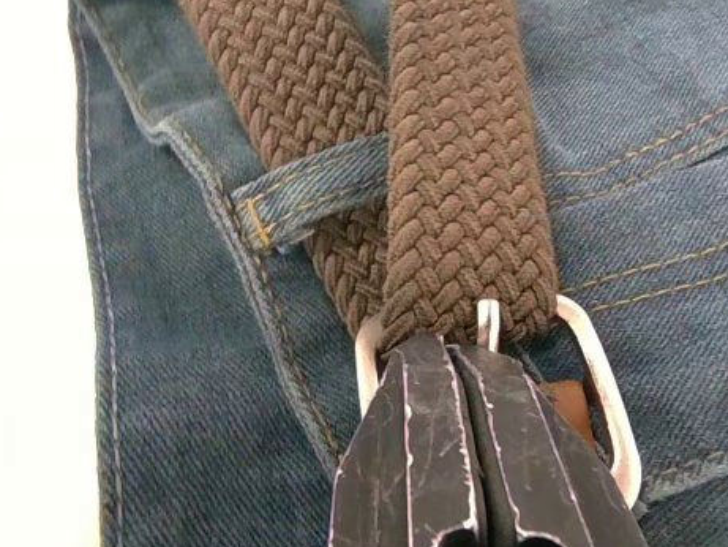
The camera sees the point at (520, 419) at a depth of 69 millimeters.
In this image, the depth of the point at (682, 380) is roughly 95 millimeters.
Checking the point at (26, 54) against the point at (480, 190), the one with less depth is the point at (480, 190).
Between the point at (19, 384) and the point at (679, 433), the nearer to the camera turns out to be the point at (679, 433).
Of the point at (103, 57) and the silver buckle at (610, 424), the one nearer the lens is the silver buckle at (610, 424).
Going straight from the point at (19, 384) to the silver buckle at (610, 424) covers 115 millimeters.
